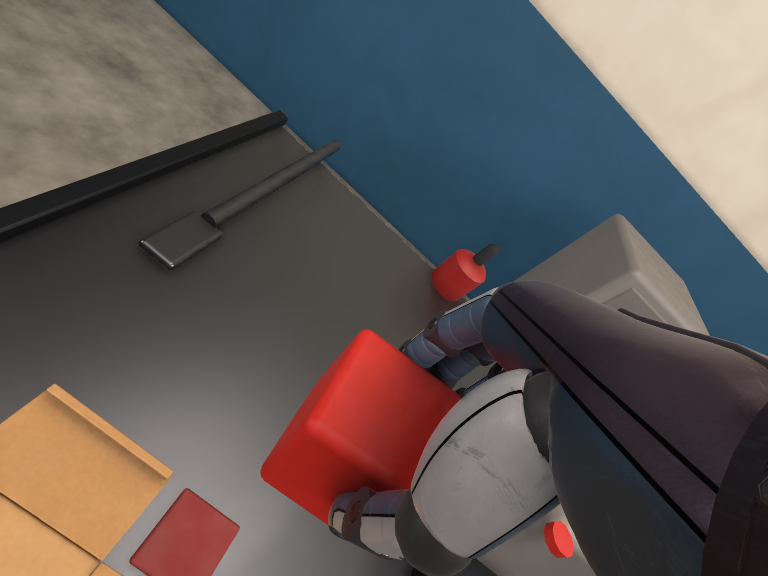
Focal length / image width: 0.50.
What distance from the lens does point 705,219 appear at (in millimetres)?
2019

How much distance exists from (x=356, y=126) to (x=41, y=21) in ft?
4.97

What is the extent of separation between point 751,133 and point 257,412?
239.8 centimetres

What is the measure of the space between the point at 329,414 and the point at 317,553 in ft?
1.60

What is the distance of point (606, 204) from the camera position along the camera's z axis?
2.14 meters

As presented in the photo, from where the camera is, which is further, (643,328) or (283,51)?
(283,51)

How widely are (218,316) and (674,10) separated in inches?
86.28

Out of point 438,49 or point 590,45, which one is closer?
point 590,45

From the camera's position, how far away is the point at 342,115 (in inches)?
93.10

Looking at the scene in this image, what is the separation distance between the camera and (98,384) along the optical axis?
45.5 cm

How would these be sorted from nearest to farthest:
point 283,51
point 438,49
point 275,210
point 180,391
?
point 180,391, point 275,210, point 438,49, point 283,51

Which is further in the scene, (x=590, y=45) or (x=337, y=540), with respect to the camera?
(x=590, y=45)

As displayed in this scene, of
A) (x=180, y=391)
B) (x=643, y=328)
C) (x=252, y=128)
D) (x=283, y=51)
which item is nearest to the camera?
(x=643, y=328)

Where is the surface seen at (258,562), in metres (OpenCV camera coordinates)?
(-0.145, 0.318, 0.458)

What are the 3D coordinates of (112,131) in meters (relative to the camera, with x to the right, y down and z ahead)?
(-1.166, -0.672, 1.696)

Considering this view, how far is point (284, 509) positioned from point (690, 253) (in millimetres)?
2455

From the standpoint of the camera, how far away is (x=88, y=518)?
15.10 inches

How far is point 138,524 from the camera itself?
0.41 m

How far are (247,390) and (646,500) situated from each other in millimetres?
570

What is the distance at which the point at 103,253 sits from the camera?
536 millimetres

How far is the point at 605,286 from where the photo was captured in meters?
1.47

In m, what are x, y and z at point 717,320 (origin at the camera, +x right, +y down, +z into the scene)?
(1.919, 0.187, 2.273)

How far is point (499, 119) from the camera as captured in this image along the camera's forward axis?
2.09 meters
